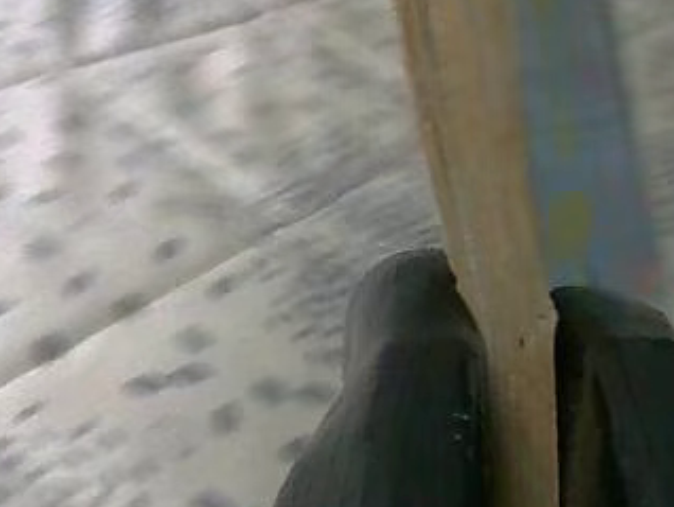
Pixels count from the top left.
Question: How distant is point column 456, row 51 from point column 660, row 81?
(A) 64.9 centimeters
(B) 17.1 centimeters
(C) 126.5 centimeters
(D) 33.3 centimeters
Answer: D

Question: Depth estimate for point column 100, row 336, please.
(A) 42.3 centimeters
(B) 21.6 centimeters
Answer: B

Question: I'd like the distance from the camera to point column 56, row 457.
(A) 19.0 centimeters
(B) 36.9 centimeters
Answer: A

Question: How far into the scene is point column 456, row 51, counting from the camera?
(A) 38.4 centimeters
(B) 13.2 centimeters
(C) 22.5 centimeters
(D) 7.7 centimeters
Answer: D

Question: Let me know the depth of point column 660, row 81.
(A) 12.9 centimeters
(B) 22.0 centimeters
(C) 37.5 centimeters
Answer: C

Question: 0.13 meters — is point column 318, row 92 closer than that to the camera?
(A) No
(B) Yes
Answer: A

